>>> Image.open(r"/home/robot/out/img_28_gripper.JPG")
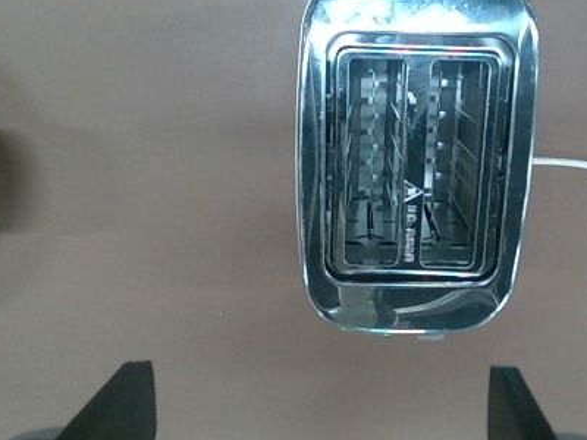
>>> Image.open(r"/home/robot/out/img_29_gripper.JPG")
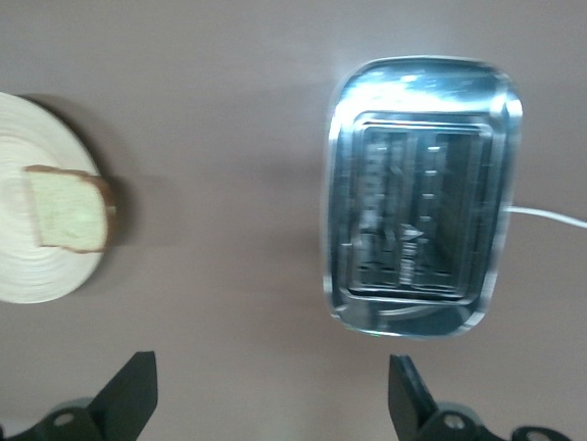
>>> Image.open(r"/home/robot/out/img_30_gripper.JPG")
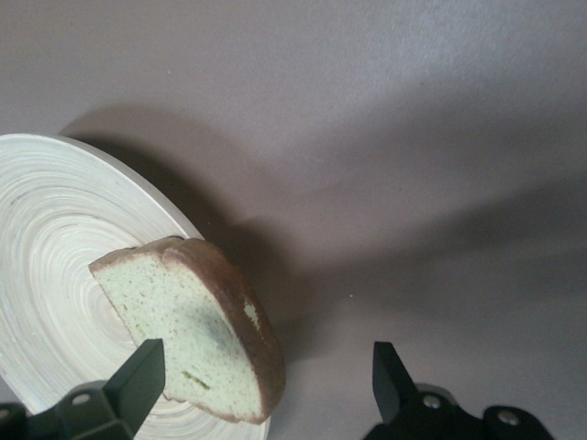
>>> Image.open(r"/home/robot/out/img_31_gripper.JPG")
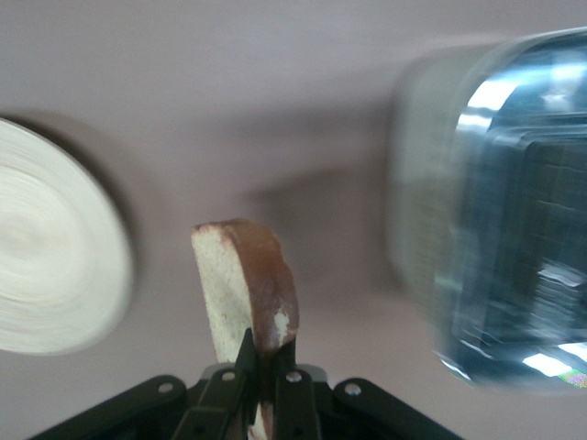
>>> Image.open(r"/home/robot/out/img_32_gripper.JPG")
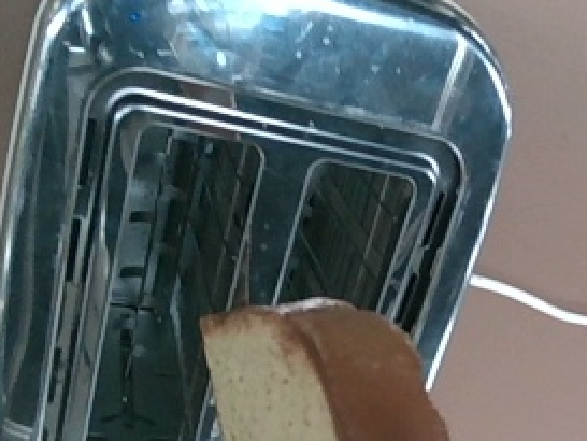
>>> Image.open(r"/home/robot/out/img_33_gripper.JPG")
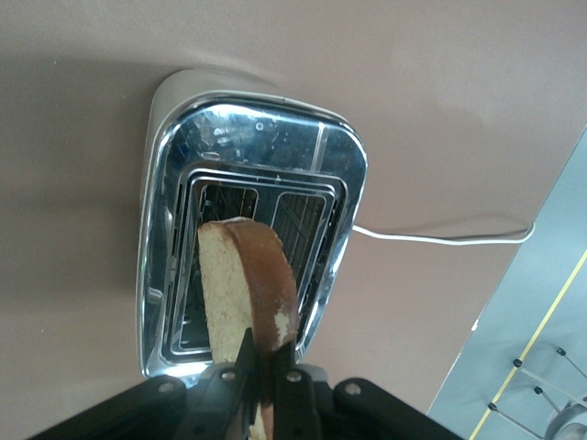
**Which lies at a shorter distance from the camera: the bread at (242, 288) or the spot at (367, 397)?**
The spot at (367, 397)

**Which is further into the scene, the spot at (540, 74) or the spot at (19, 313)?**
The spot at (540, 74)

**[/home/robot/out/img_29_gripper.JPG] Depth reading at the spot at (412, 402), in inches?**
4.5 inches

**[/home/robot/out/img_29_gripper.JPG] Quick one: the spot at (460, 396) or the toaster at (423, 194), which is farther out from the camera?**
The spot at (460, 396)

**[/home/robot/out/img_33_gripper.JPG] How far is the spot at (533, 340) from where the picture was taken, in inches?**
106.4 inches

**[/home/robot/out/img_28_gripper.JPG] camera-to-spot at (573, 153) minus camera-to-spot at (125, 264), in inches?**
-3.4 inches

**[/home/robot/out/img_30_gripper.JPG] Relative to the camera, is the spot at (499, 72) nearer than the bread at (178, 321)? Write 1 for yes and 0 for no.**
1

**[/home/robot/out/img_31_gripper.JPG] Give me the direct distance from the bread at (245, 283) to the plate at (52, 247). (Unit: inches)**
15.7 inches

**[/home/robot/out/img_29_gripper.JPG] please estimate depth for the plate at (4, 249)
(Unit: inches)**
23.9 inches

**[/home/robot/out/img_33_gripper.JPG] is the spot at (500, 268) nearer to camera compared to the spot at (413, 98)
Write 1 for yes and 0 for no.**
0

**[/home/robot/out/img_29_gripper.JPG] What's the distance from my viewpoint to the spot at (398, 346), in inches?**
22.7 inches

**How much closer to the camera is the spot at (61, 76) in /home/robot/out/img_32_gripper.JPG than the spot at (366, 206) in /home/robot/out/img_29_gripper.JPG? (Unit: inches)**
3.8 inches

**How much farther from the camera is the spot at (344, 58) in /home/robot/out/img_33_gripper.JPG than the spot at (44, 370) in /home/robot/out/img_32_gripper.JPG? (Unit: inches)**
4.8 inches

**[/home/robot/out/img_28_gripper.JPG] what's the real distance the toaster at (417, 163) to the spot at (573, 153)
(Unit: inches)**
9.5 inches

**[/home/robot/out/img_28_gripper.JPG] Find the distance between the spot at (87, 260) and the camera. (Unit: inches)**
24.1 inches

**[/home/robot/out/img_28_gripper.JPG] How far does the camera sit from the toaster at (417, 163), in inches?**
14.8 inches

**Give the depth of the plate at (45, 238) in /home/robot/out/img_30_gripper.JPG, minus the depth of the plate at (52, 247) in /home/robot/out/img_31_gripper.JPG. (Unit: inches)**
-6.1 inches

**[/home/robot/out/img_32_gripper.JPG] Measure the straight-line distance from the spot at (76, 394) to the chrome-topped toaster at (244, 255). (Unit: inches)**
2.8 inches

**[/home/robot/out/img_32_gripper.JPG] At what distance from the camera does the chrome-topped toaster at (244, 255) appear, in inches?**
11.2 inches

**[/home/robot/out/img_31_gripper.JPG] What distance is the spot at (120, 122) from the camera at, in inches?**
15.3 inches

